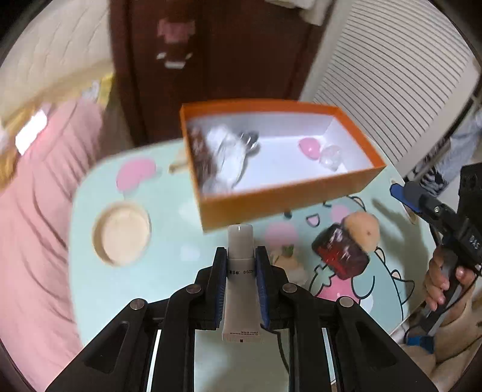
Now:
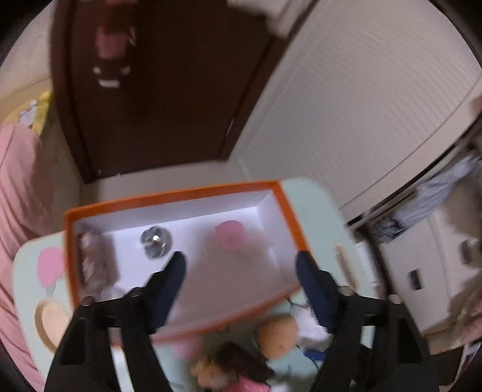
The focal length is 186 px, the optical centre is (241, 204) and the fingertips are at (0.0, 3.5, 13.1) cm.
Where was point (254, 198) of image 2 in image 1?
[322, 123]
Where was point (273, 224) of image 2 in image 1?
[344, 143]
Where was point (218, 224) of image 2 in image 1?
[298, 140]
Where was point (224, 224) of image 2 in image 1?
[304, 139]
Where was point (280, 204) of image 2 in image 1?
[345, 127]
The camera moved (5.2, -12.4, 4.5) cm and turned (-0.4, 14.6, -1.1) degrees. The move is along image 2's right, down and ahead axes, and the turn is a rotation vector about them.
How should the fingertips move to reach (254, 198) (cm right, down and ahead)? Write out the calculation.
Same point in image 1: (322, 123)
Lens distortion: too large to triangulate
Estimated depth ~ 24.2 cm
Right of the camera = (x - centre x) * depth / focal length = (254 - 241) * 24.2 / 186 = 1.7 cm
Down from the camera = (y - centre y) * depth / focal length = (198 - 204) * 24.2 / 186 = -0.8 cm
From the fingertips = (right, down, depth) - fingertips = (1.7, -0.8, 24.2) - (0.0, 3.5, 13.1) = (1.7, -4.3, 11.1) cm
If I closed now, would that point be between the fingertips? no
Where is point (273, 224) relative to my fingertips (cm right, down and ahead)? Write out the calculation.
Same point in image 1: (344, 143)
Lens distortion: too large to triangulate
Estimated depth ~ 24.2 cm
Right of the camera = (x - centre x) * depth / focal length = (273 - 241) * 24.2 / 186 = 4.2 cm
Down from the camera = (y - centre y) * depth / focal length = (224 - 204) * 24.2 / 186 = 2.6 cm
From the fingertips = (right, down, depth) - fingertips = (4.2, 2.6, 24.2) - (0.0, 3.5, 13.1) = (4.2, -0.9, 11.1) cm
If I closed now, would that point be between the fingertips? no
